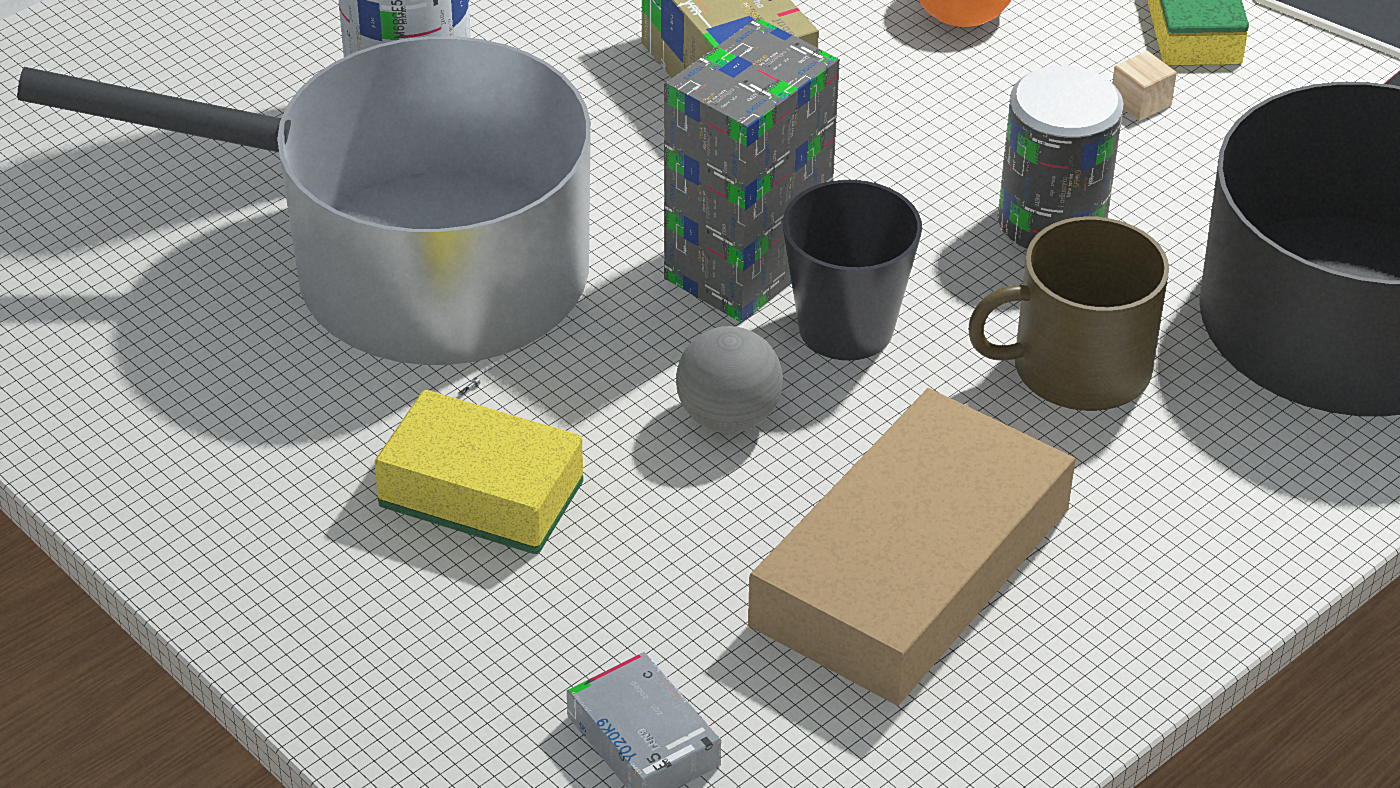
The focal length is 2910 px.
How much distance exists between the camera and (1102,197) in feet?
6.335

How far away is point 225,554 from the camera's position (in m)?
1.752

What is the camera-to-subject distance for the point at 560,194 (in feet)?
5.995

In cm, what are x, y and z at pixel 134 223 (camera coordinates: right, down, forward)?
(-38.3, -11.5, 197.2)

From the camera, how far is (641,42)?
2.123 m

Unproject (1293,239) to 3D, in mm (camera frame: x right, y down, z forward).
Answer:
(400, -104, 1965)

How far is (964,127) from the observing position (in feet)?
6.742

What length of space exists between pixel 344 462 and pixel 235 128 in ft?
0.761

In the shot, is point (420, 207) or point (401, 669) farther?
point (420, 207)

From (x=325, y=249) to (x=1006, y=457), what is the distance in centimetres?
44.8

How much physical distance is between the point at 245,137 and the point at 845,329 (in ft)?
1.322

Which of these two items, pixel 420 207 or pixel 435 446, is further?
pixel 420 207

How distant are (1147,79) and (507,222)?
0.509 m

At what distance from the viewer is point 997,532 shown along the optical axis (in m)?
1.708

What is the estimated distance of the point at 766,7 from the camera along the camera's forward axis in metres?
2.037

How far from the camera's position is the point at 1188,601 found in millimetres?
1732

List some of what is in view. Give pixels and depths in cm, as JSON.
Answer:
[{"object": "sponge", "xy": [480, 471], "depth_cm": 174.9}, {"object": "box", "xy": [743, 162], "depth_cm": 181.2}]
